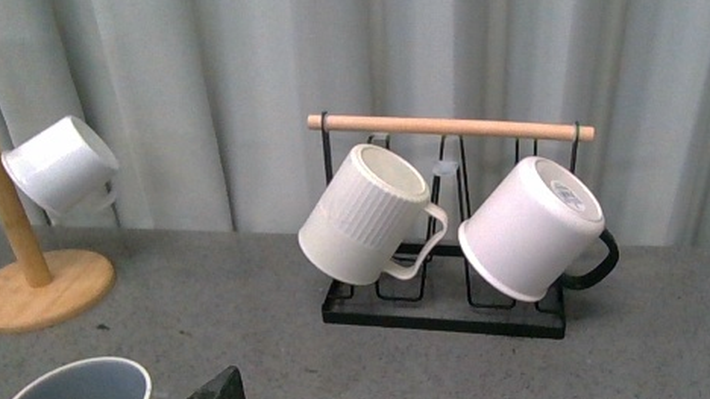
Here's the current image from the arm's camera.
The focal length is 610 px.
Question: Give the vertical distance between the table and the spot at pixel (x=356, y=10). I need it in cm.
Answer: 25.0

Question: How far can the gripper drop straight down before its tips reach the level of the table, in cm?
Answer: 28.0

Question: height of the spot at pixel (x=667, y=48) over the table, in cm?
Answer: 21.8

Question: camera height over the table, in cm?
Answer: 35.1

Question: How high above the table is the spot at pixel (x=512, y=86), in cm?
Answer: 17.0

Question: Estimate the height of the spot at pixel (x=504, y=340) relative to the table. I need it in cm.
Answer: 0.0

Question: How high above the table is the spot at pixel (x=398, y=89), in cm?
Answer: 16.8

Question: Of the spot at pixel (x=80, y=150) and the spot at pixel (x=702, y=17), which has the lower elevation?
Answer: spot at pixel (x=80, y=150)

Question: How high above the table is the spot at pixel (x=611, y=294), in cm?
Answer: 0.0

